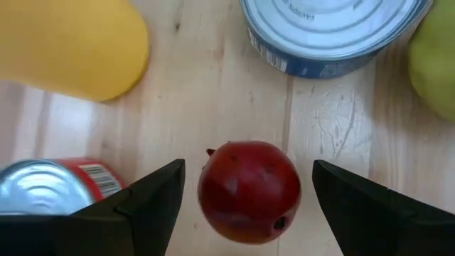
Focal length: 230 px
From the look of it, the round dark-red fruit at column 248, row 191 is 9 centimeters from the camera.
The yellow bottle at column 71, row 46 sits 10 centimeters from the gripper's fingertips.
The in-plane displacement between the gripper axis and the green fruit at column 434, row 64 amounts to 7 centimeters to the right and 5 centimeters up.
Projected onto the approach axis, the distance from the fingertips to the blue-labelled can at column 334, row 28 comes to 2 centimeters.
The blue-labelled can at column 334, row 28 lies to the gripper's right.
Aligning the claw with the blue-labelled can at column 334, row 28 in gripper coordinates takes 4 centimeters to the right and 6 centimeters up.
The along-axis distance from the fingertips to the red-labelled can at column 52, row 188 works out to 1 centimeter.
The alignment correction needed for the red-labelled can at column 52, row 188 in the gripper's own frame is 11 centimeters to the left and 2 centimeters down.
